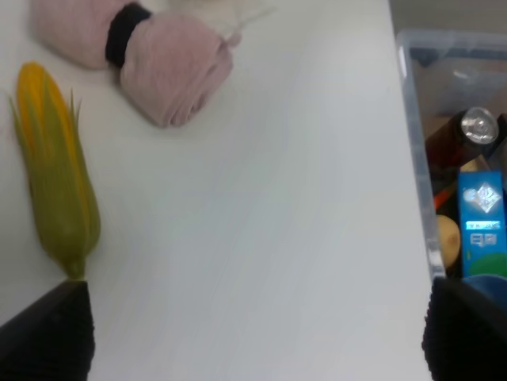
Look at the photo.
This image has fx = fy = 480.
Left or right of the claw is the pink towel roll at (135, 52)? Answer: left
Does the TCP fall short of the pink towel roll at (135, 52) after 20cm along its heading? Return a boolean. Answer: true
